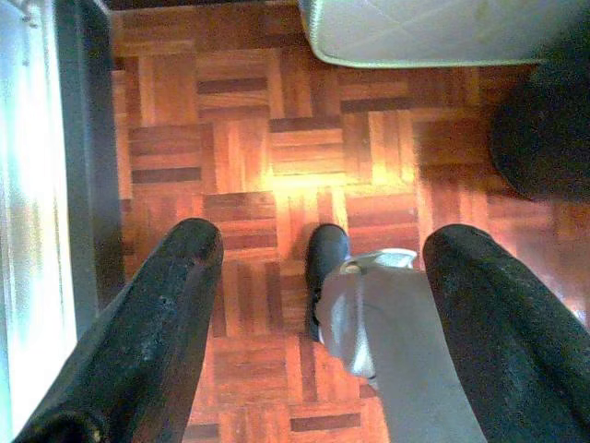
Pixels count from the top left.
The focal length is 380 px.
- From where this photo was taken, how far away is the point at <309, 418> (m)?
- Around 0.65 m.
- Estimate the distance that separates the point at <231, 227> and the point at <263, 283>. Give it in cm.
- Around 11 cm.
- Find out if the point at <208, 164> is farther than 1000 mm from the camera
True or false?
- False.
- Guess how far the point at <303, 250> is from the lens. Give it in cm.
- Around 65 cm.
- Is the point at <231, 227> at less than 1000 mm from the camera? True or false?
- True.
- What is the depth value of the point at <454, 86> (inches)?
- Around 26 in.
